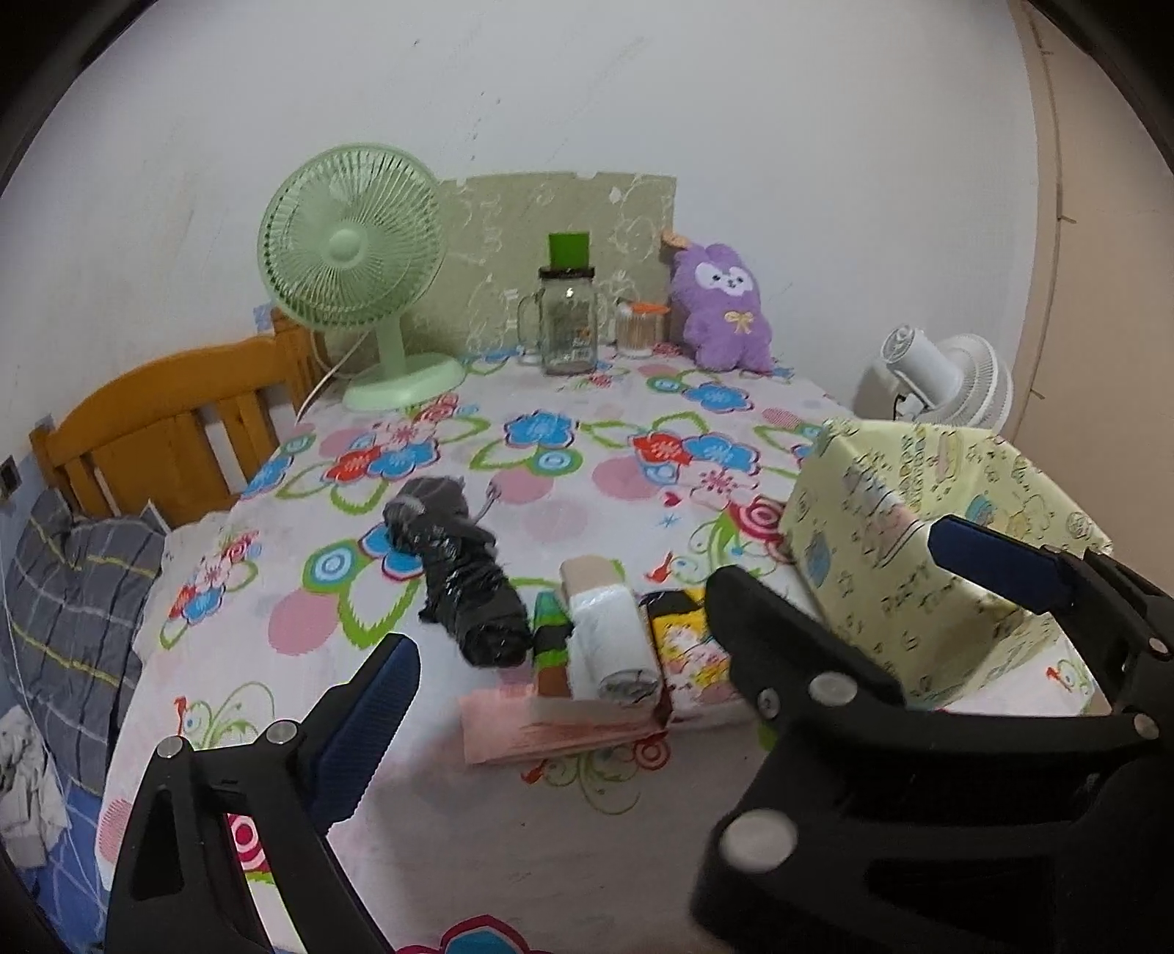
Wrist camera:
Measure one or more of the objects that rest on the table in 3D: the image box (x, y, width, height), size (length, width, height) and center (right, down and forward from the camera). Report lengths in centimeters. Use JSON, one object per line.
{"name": "black plastic wrapped object", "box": [384, 477, 149, 190], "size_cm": [14.7, 5.7, 4.1], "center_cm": [-7.9, 5.1, 25.6]}

